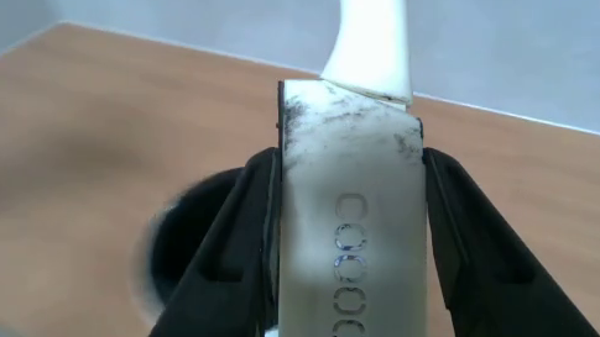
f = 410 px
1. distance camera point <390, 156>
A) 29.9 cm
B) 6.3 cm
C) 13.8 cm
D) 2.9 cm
C
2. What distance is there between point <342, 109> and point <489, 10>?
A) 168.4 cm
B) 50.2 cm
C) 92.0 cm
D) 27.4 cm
B
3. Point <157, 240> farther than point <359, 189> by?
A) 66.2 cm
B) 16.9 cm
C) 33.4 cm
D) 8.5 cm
B
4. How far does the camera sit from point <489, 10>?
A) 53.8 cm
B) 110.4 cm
A
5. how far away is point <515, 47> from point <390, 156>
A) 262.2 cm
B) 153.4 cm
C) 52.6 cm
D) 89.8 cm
C
